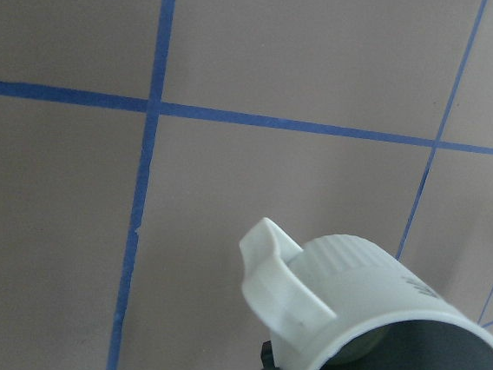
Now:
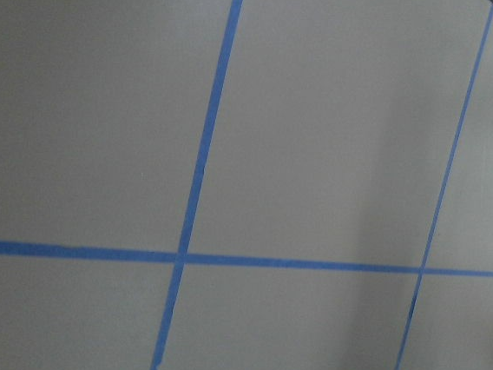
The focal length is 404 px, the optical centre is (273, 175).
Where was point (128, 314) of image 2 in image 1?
[96, 169]
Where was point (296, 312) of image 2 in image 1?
[294, 178]
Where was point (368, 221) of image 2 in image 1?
[379, 79]
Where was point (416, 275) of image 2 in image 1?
[429, 148]
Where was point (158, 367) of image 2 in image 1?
[137, 230]
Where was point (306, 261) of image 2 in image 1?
[306, 122]
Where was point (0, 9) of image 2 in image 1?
out of view
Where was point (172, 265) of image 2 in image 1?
[144, 112]
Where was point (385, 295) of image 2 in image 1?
[394, 167]
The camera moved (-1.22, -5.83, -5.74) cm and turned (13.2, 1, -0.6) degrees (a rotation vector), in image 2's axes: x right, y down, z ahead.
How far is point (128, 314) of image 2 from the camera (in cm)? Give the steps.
Match in image 1: (96, 169)
Lens distortion: small
With the camera's turn undone = (96, 169) rotated by (-13.2, -1, 0.6) degrees = (83, 262)
Parallax in y = 262 - 314 = -52 px
Pixels from centre = 262 - 175 = 87 px
Depth = (focal length · move down - pixels from centre · move ahead) / parallax = (404 · (-5.83) - 87 · (-5.74)) / (-52) = (-2355.32 - (-499.38)) / (-52) = -1855.94 / (-52) = 35.7 cm
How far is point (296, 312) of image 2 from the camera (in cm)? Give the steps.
Match in image 1: (294, 178)
Lens distortion: small
With the camera's turn undone = (294, 178) rotated by (-13.2, -1, 0.6) degrees = (287, 273)
Parallax in y = 273 - 312 = -39 px
Pixels from centre = 273 - 175 = 98 px
Depth = (focal length · move down - pixels from centre · move ahead) / parallax = (404 · (-5.83) - 98 · (-5.74)) / (-39) = (-2355.32 - (-562.52)) / (-39) = -1792.8 / (-39) = 46.0 cm
